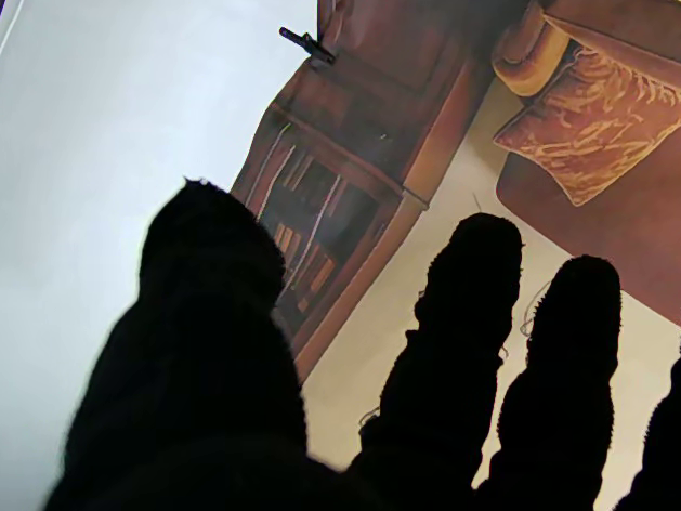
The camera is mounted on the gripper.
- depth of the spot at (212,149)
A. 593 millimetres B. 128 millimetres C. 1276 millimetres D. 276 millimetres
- C
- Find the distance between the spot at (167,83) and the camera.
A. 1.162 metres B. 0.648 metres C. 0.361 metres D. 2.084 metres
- A
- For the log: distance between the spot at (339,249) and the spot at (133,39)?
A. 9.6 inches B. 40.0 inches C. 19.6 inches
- C
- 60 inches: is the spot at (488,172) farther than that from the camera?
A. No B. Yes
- A
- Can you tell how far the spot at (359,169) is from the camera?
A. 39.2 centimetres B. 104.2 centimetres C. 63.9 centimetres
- B
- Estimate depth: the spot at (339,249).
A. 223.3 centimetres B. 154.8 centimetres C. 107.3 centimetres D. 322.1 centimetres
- C
